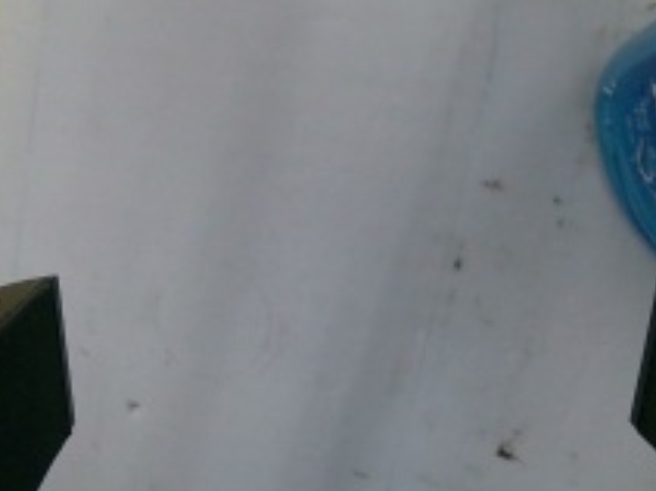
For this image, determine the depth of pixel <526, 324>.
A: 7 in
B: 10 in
B
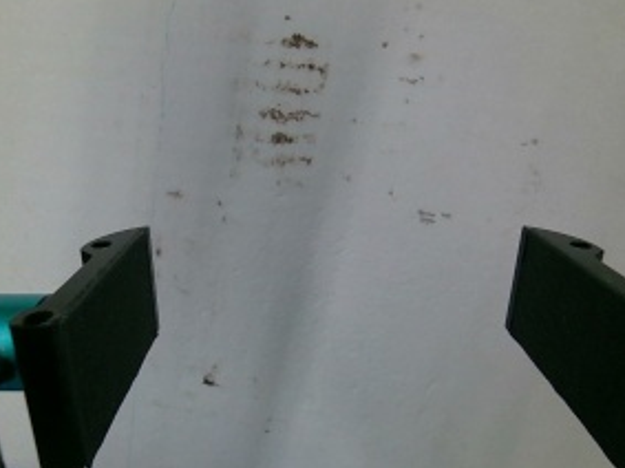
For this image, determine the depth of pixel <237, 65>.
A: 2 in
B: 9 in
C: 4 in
B
